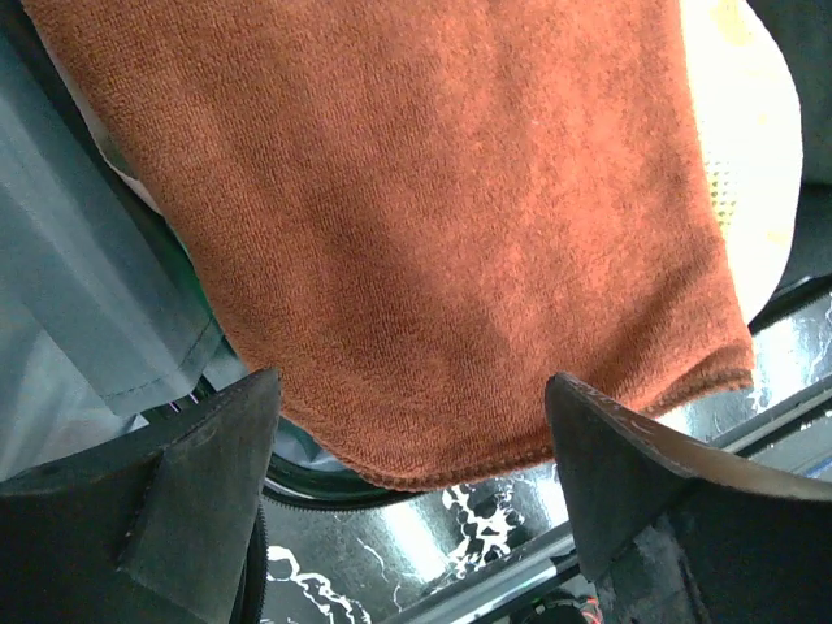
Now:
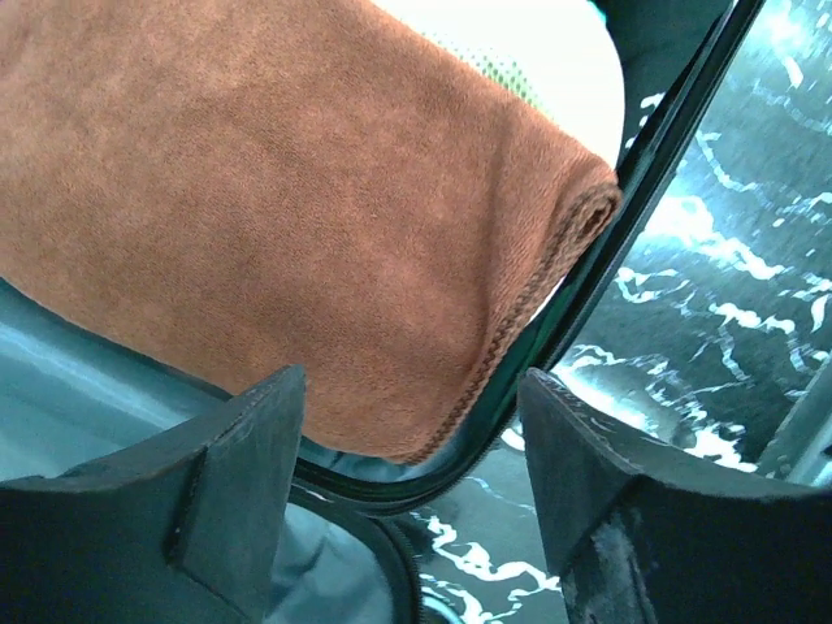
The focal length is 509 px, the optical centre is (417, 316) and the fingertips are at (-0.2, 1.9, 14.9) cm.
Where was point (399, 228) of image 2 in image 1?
[552, 266]
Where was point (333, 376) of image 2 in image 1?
[378, 360]
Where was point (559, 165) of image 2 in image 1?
[730, 330]
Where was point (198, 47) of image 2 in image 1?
out of view
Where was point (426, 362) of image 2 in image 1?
[484, 407]
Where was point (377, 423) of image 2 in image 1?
[379, 429]
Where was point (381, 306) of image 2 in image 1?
[488, 327]
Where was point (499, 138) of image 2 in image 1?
[690, 260]
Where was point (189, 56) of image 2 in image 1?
out of view
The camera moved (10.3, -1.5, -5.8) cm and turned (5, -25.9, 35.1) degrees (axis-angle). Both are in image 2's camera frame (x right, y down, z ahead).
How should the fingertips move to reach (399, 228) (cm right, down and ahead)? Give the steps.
In image 1: (552, 266)
Lens distortion: small
With the camera's turn undone = (552, 266) rotated by (-5, 25.9, -35.1) degrees = (774, 139)
Disparity in x = 774 - 399 = 375 px
Pixels from centre = 774 - 417 = 357 px
Depth = (focal length * move right - pixels from centre * move ahead) / disparity = (509 * 10.3 - 357 * (-5.8)) / 375 = (5242.7 - (-2070.6)) / 375 = 7313.3 / 375 = 19.5 cm
Right of the camera = (x - centre x) * depth / focal length = (399 - 417) * 19.5 / 509 = -0.7 cm
Down from the camera = (y - centre y) * depth / focal length = (228 - 316) * 19.5 / 509 = -3.4 cm
Offset = (right, down, depth) - fingertips = (-0.7, -3.4, 19.5) - (-0.2, 1.9, 14.9) = (-0.5, -5.3, 4.6) cm
If I closed now, would that point be between the fingertips? no
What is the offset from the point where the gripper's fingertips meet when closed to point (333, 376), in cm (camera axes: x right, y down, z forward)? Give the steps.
In image 1: (378, 360)
Lens distortion: small
With the camera's turn undone = (378, 360) rotated by (-5, 25.9, -35.1) degrees = (655, 351)
Disparity in x = 655 - 333 = 322 px
Pixels from centre = 655 - 417 = 238 px
Depth = (focal length * move right - pixels from centre * move ahead) / disparity = (509 * 10.3 - 238 * (-5.8)) / 322 = (5242.7 - (-1380.4)) / 322 = 6623.1 / 322 = 20.6 cm
Right of the camera = (x - centre x) * depth / focal length = (333 - 417) * 20.6 / 509 = -3.4 cm
Down from the camera = (y - centre y) * depth / focal length = (376 - 316) * 20.6 / 509 = 2.4 cm
Offset = (right, down, depth) - fingertips = (-3.4, 2.4, 20.6) - (-0.2, 1.9, 14.9) = (-3.2, 0.5, 5.7) cm
If I closed now, would that point be between the fingertips? no
